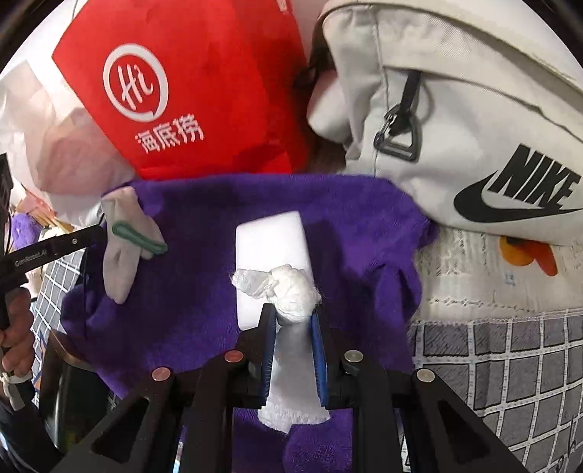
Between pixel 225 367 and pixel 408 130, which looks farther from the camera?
pixel 408 130

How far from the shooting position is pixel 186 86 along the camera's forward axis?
14.2 centimetres

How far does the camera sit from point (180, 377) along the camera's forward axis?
0.06 metres

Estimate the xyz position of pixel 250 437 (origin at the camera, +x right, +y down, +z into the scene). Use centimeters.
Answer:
(-2.8, 13.0, 11.1)

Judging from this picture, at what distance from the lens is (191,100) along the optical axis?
0.15 m

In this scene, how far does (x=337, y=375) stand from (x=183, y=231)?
8.37 inches

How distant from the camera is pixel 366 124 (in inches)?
6.04

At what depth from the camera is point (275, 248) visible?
157mm

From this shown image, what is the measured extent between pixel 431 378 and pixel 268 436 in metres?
0.12

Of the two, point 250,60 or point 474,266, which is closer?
point 250,60

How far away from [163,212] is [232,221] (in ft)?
0.34

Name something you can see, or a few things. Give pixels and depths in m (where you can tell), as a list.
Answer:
- grey Nike bag (480, 124)
- crumpled white cloth (288, 289): 0.118 m

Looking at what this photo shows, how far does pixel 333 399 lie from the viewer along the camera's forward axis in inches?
2.31

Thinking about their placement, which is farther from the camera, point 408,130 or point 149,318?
point 149,318

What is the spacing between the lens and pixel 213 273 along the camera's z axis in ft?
0.63

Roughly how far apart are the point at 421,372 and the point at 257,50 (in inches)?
7.70

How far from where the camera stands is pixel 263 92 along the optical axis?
0.477 ft

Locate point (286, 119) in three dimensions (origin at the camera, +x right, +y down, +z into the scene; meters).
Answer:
(-0.004, -0.097, 0.178)
